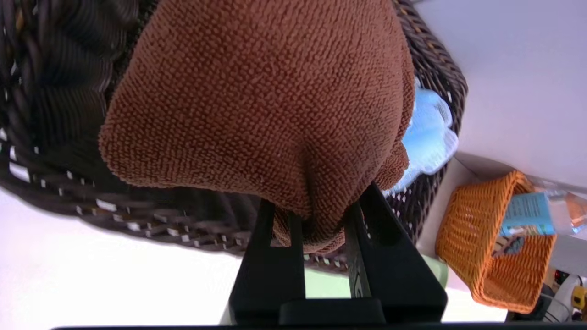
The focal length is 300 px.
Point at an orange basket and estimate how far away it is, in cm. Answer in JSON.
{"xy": [502, 278], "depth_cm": 59.2}
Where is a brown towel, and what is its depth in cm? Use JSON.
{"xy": [262, 104], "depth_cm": 7.9}
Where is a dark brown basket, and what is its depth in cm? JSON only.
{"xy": [68, 40], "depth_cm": 12.6}
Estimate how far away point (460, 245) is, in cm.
44.4
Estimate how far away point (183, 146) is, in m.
0.082
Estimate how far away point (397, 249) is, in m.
0.081
